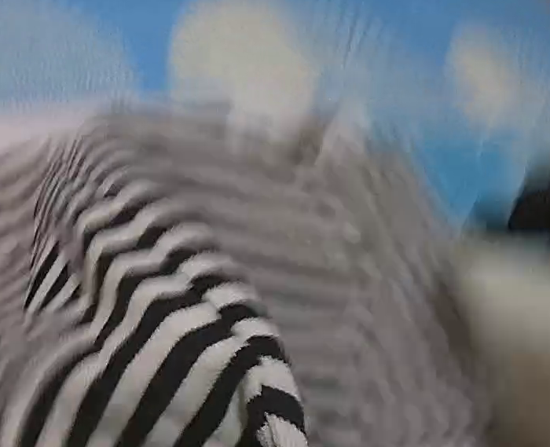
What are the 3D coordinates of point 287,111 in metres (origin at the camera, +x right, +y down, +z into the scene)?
(0.009, -0.084, 0.433)

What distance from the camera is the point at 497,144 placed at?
0.526 meters

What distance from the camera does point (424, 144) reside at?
1.560ft

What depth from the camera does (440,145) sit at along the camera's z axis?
485 millimetres

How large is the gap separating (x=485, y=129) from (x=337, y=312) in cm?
30.6

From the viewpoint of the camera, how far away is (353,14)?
57.1cm

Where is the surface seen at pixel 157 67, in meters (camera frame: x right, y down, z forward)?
(-0.085, -0.115, 0.411)

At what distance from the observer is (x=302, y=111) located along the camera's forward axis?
0.440m

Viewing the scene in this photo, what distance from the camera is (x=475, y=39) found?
0.659m

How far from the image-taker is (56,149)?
1.054 ft

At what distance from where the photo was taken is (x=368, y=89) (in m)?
0.492

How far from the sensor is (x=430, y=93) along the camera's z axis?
1.743 ft

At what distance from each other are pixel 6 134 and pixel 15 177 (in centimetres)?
3.6

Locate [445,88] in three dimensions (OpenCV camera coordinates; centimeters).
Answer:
(16.4, -13.7, 55.0)
